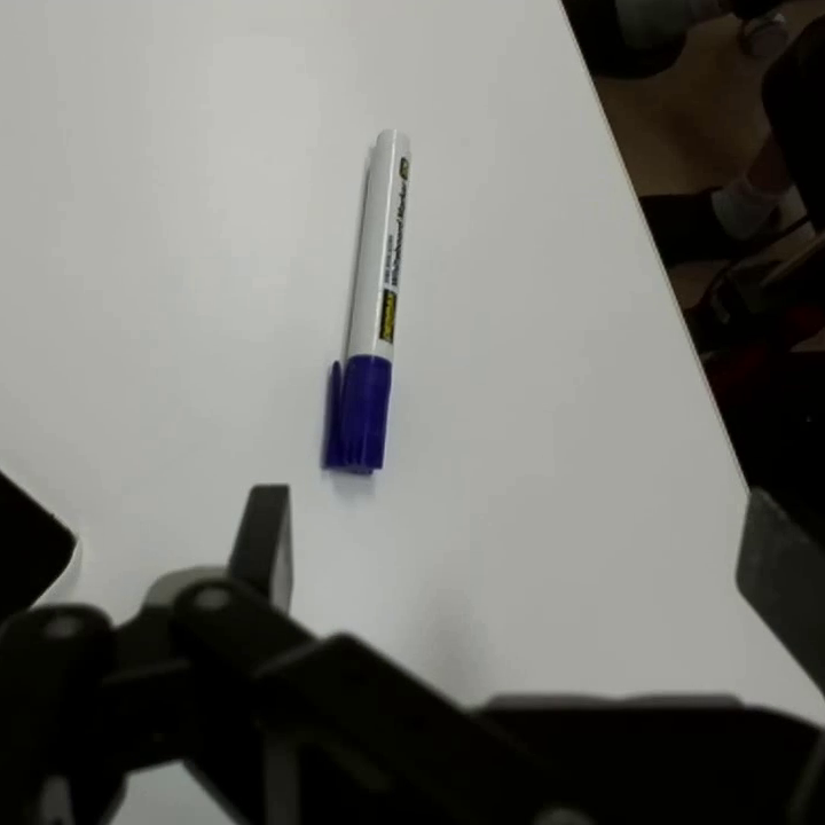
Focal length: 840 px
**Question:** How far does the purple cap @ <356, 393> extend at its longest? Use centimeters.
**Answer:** Approx. 3.9 centimeters.

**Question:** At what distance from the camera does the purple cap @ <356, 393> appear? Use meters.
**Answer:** Approx. 0.276 meters.

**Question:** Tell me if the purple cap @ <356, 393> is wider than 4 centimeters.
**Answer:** No.

